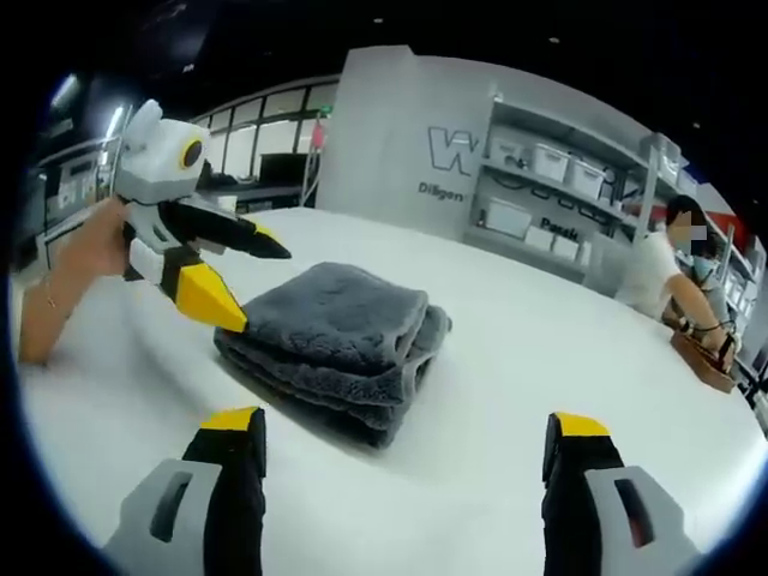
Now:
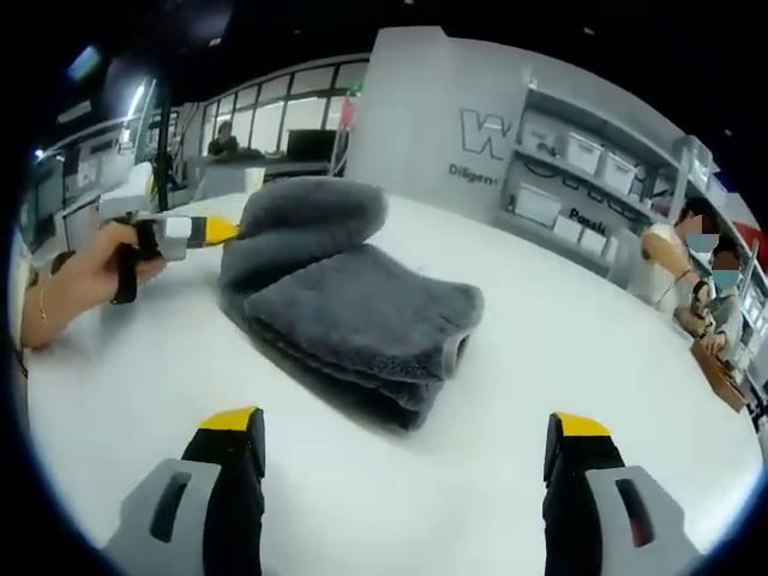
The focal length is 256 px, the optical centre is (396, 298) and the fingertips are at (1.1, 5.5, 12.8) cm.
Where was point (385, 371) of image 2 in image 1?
[350, 395]
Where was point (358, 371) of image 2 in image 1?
[327, 396]
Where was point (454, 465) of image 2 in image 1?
[427, 479]
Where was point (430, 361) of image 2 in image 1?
[390, 385]
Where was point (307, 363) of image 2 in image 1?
[281, 390]
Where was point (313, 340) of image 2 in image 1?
[285, 368]
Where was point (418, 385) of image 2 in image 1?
[382, 407]
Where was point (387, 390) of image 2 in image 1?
[354, 412]
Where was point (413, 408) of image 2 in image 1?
[380, 428]
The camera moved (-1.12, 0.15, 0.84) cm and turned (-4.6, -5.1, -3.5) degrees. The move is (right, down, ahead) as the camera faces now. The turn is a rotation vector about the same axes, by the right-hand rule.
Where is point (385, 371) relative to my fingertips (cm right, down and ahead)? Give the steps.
Match in image 1: (350, 395)
Lens distortion: too large to triangulate
Estimated depth ≈ 14.1 cm
Right of the camera = (x - centre x) · depth / focal length = (385 - 396) · 14.1 / 256 = -0.6 cm
Down from the camera = (y - centre y) · depth / focal length = (371 - 298) · 14.1 / 256 = 4.0 cm
From the fingertips = (right, down, depth) - fingertips = (-0.6, 4.0, 14.1) - (1.1, 5.5, 12.8) = (-1.7, -1.5, 1.3) cm
Would closing now pinch that exact spot? maybe
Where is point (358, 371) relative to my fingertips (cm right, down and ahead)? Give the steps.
Match in image 1: (327, 396)
Lens distortion: too large to triangulate
Estimated depth ≈ 15.3 cm
Right of the camera ≈ -2.4 cm
Down from the camera ≈ 4.5 cm
From the fingertips = (right, down, depth) - fingertips = (-2.4, 4.5, 15.3) - (1.1, 5.5, 12.8) = (-3.5, -1.0, 2.5) cm
Would closing now pinch that exact spot? no
